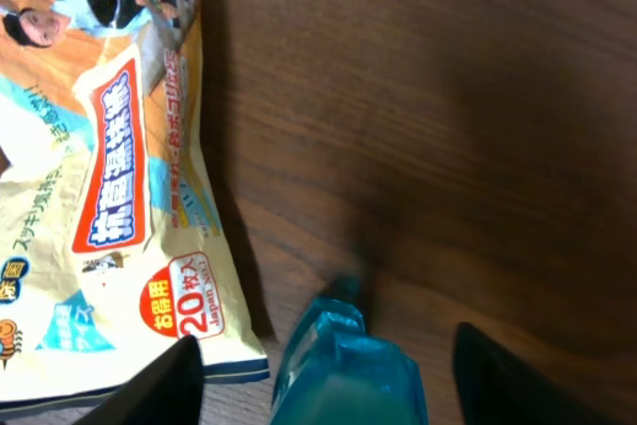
Query: What's the straight-line gap from fingertip to the packet at (107,274) (millimetres)?
Result: The gap is 109 mm.
